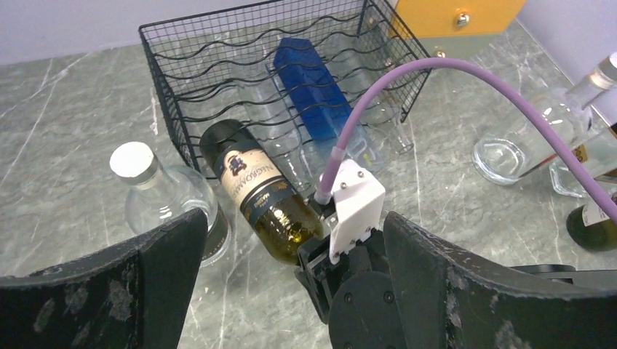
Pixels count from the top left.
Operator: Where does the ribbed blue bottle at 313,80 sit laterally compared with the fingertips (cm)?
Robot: Right by 1.2 centimeters
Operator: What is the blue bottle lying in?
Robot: a black wire rack
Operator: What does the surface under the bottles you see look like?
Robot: grey, wood-grain surface
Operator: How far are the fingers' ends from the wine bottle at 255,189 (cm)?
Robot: Around 23.8 centimeters
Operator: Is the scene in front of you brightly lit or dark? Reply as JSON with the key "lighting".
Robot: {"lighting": "bright"}
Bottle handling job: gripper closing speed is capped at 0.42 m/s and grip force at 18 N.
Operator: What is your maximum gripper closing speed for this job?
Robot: 0.42 m/s
